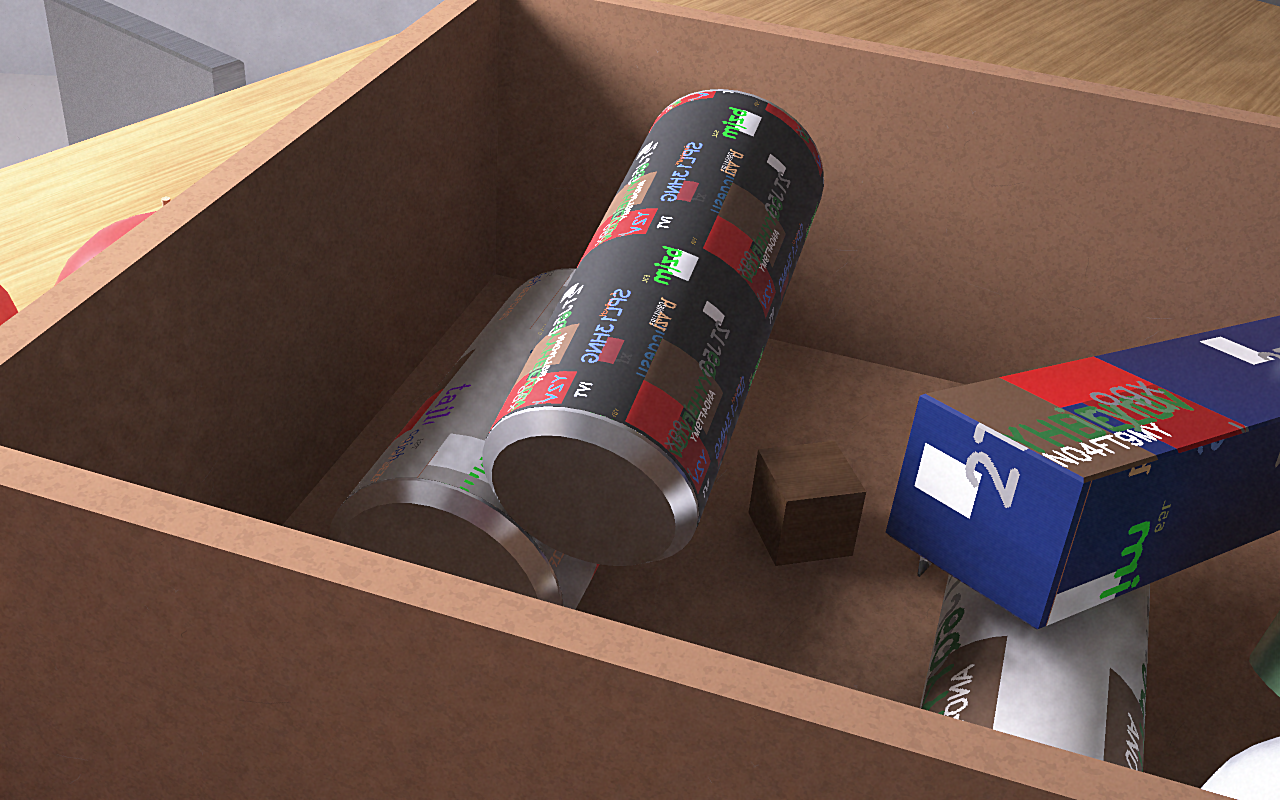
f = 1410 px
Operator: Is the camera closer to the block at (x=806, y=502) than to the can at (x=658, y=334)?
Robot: no
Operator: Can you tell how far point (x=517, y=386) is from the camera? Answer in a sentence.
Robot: The distance between the lens and point (x=517, y=386) is 32.8 centimeters.
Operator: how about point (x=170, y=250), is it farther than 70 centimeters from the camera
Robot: no
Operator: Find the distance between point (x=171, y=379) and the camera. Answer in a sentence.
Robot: The range from the camera to point (x=171, y=379) is 34.7 centimeters.
